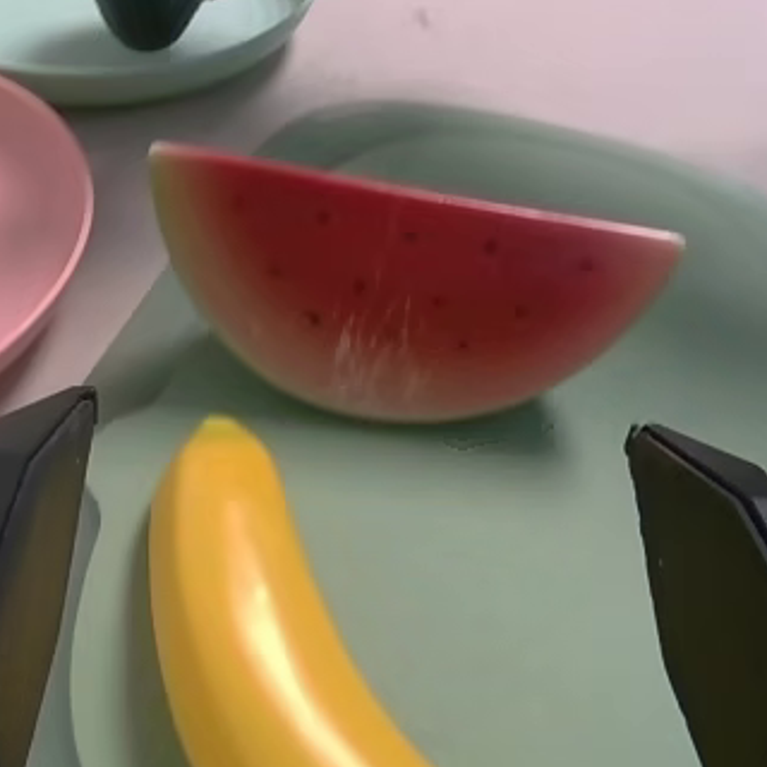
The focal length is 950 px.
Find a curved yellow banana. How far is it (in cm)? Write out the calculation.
Location: (288, 734)
Endpoints: (177, 732), (337, 634)
Size in the image = sqrt((337 - 177)^2 + (732 - 634)^2) = 188 px
Actual size: about 3.6 cm
Distance from the camera = focal length * actual size / size in the image = 950 * 3.6 / 188 = 18.2 cm
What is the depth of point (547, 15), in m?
0.46
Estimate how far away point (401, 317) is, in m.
0.23
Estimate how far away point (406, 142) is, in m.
0.36
